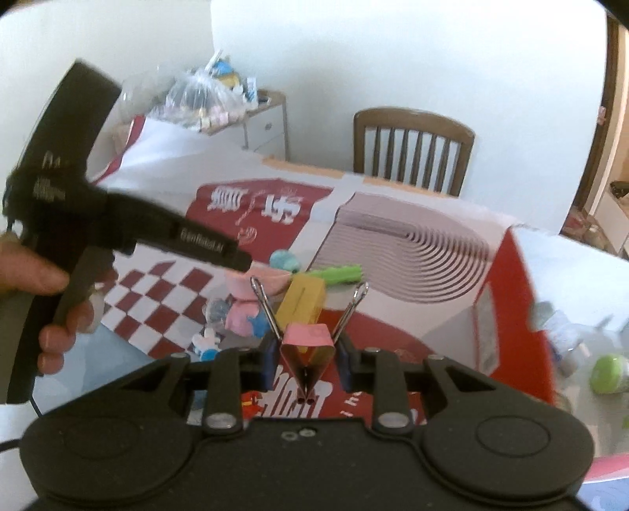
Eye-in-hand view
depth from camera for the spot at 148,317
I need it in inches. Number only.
11.6
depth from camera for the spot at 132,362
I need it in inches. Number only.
10.0
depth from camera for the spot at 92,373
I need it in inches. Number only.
9.4
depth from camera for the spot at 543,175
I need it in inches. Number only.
33.1
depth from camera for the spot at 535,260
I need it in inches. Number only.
9.2
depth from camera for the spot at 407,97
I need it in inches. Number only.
35.9
